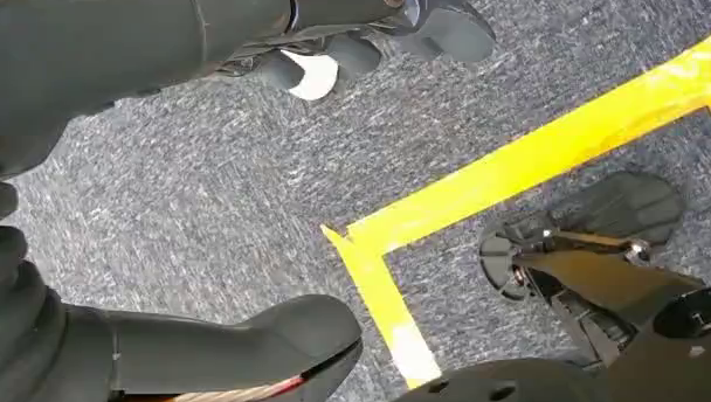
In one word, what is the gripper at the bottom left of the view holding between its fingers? Nothing
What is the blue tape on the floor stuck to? The tape is yellow, and it's stuck to grey carpet.
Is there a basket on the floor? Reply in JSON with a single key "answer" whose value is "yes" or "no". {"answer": "no"}
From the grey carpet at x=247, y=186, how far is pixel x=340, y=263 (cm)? 20.1
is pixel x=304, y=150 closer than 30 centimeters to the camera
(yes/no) no
